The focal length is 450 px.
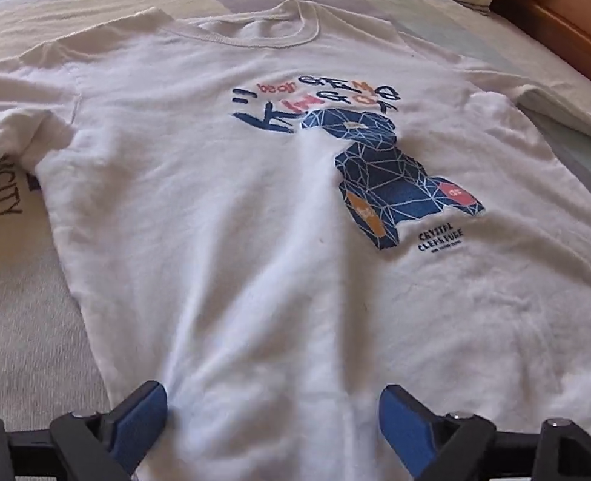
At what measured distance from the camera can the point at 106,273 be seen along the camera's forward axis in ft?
0.58

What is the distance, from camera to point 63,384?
0.14 metres

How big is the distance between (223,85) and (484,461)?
0.29 meters

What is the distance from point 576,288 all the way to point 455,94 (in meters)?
0.22

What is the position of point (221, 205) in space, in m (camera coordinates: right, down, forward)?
(-0.037, -0.018, 0.223)

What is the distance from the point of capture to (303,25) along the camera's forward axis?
1.386 feet

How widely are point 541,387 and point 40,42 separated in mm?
435

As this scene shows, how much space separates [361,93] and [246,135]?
0.12 metres

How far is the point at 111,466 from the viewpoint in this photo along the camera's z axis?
69 millimetres

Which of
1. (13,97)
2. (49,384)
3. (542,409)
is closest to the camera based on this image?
(49,384)

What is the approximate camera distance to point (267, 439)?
0.15 meters

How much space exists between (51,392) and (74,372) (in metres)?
0.01

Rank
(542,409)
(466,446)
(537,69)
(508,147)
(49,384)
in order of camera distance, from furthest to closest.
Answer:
(537,69)
(508,147)
(542,409)
(49,384)
(466,446)

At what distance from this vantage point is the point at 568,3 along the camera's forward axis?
29.13 inches

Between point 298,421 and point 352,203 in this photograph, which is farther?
point 352,203

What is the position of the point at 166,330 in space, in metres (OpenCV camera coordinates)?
(-0.050, 0.034, 0.166)

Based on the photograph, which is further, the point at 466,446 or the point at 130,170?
the point at 130,170

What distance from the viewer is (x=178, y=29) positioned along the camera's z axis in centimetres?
36.0

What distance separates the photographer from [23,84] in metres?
0.26

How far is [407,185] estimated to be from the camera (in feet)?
0.90

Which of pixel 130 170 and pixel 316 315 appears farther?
pixel 130 170

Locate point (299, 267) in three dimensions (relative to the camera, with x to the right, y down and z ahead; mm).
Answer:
(2, 12, 204)

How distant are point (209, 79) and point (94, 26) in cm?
13.1
